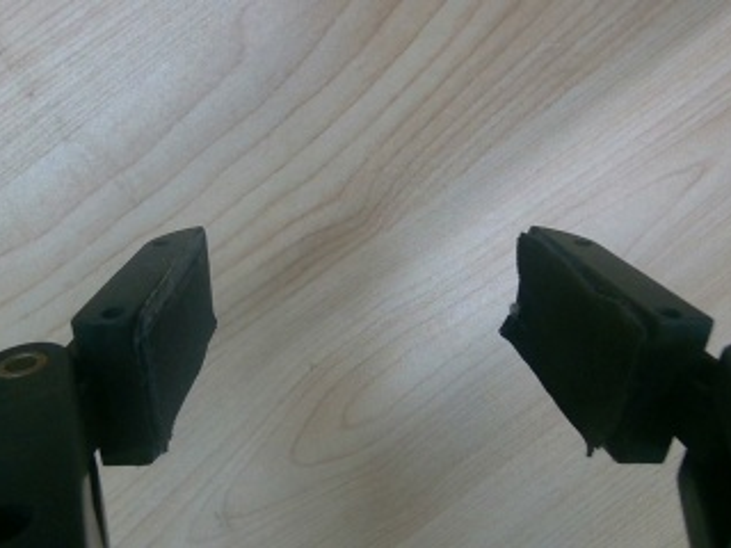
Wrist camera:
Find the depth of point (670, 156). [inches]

6.9 in.

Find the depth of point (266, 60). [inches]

6.2 in.

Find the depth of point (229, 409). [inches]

6.5 in.

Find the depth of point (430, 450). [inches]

6.8 in.

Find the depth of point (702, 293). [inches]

7.1 in.

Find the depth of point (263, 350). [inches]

6.5 in.

